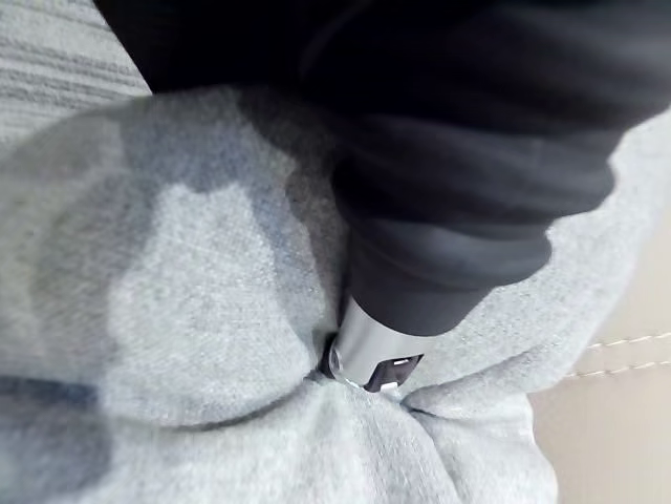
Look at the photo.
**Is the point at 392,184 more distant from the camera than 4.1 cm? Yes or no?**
Yes.

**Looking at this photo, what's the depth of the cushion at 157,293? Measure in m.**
0.067 m.

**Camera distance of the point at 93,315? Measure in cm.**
6.7 cm.

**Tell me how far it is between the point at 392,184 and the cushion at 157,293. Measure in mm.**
53 mm.

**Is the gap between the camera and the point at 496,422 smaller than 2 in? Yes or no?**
No.

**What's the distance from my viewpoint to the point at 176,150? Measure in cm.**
6.5 cm.

